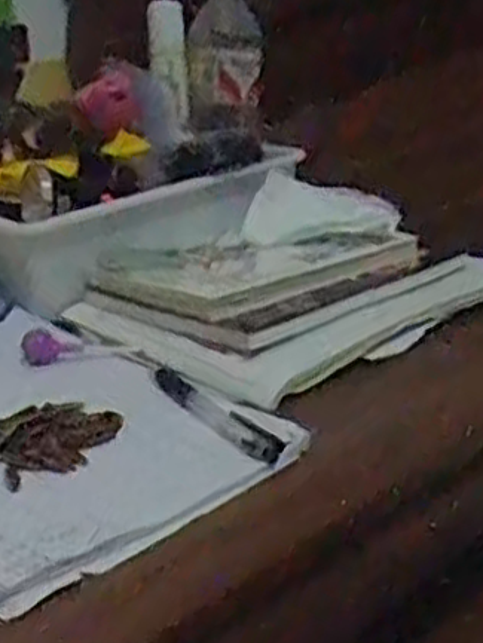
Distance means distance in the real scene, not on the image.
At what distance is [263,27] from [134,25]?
122 millimetres

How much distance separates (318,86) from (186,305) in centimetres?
38.3

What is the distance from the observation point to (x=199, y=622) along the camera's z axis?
0.46 m

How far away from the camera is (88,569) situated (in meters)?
0.43

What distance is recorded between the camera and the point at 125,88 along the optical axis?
2.702 ft

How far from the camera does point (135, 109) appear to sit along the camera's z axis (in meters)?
0.83

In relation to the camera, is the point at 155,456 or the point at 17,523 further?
the point at 155,456

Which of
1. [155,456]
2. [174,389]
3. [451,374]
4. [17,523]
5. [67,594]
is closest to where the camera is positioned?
[67,594]

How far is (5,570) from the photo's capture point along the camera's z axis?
16.79 inches

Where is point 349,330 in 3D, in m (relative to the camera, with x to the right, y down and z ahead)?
(0.071, 0.007, 0.642)

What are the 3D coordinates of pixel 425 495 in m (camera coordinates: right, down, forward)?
(0.131, 0.124, 0.687)

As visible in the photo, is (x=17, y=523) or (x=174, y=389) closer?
(x=17, y=523)

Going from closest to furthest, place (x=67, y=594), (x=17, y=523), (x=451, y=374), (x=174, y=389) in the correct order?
(x=67, y=594)
(x=17, y=523)
(x=174, y=389)
(x=451, y=374)

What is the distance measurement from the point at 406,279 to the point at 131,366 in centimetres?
21.3

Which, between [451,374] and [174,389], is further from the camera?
[451,374]

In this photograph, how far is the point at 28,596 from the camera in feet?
1.36

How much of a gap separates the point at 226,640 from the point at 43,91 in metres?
0.51

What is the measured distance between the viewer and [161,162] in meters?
0.81

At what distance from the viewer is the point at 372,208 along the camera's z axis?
76.1 centimetres

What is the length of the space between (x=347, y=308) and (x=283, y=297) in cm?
4.4

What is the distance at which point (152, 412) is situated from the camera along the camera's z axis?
1.880 ft

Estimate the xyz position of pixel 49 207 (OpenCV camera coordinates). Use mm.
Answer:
(-139, -82, 717)

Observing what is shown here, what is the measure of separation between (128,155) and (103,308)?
163 millimetres
